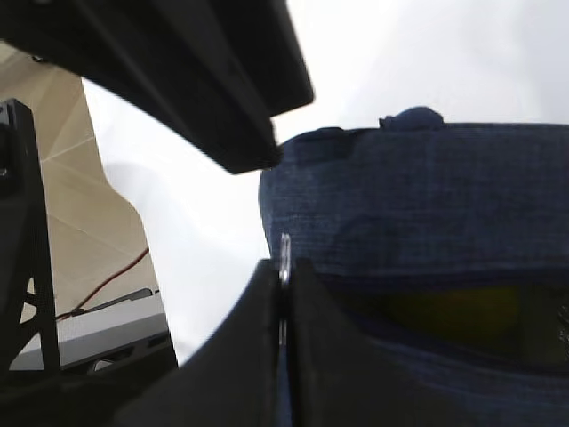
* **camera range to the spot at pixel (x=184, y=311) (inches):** 15.0
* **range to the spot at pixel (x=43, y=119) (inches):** 62.5
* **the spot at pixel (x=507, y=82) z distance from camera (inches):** 14.4
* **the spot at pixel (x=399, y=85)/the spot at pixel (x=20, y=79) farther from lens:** spot at pixel (x=20, y=79)
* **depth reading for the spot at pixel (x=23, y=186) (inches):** 16.7
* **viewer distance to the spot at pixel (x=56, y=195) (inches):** 58.4
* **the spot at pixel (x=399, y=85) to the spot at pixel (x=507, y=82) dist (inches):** 3.4
